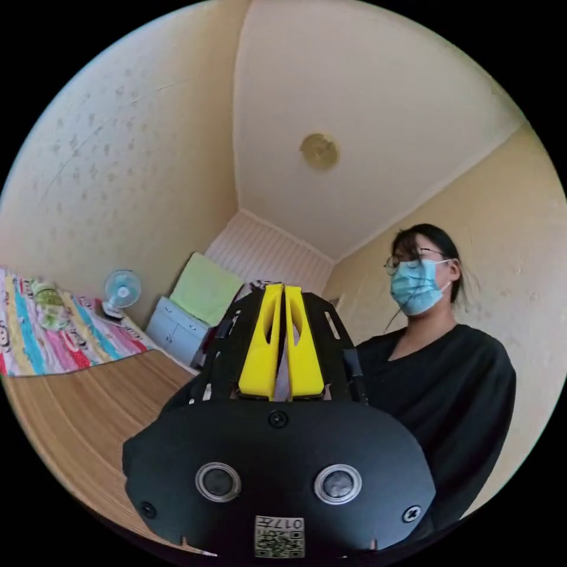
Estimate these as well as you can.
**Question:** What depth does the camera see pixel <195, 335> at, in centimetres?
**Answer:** 195 cm

